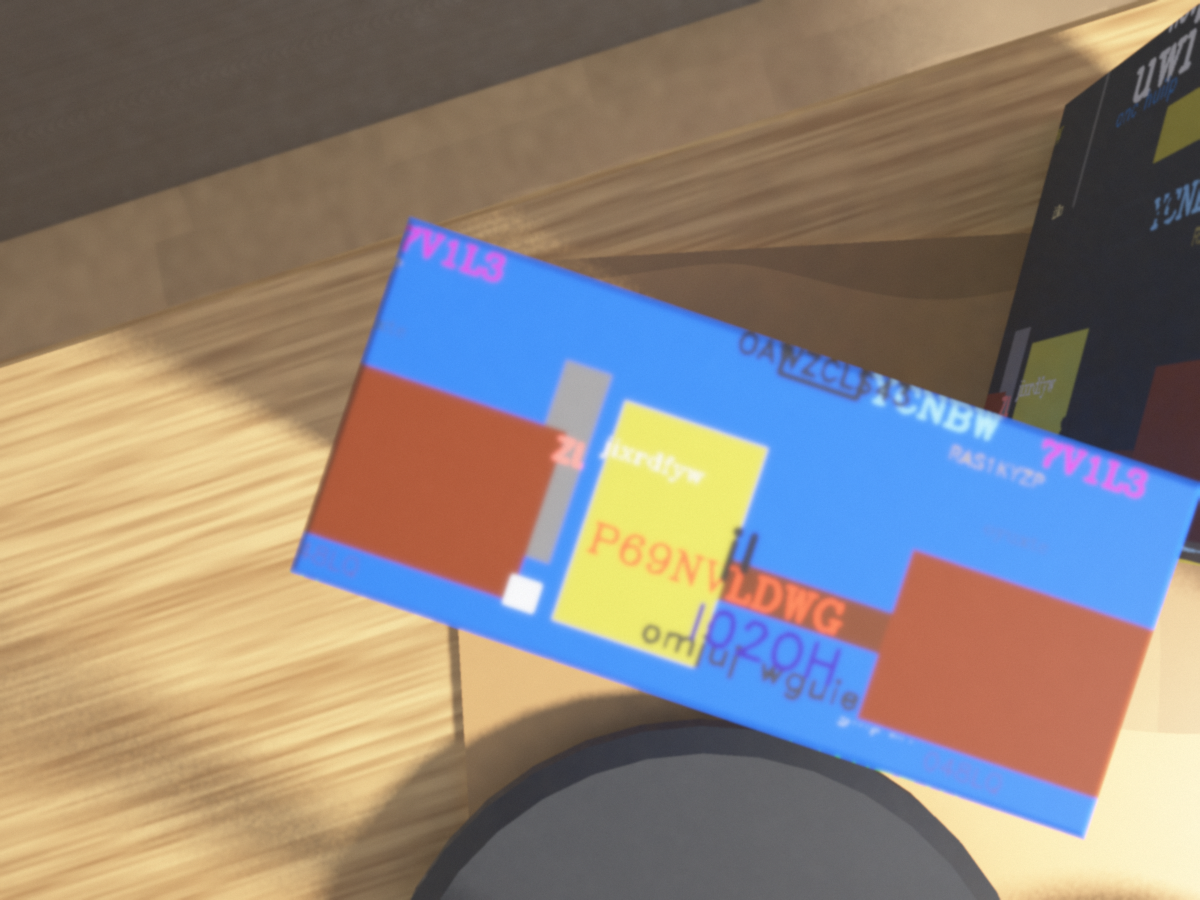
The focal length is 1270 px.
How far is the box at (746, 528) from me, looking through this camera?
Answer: 13.6cm
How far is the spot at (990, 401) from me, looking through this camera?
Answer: 29.4cm
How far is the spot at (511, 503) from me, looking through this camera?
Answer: 13.6cm
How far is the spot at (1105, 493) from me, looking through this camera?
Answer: 13.6cm
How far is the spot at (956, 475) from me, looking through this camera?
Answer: 13.6cm
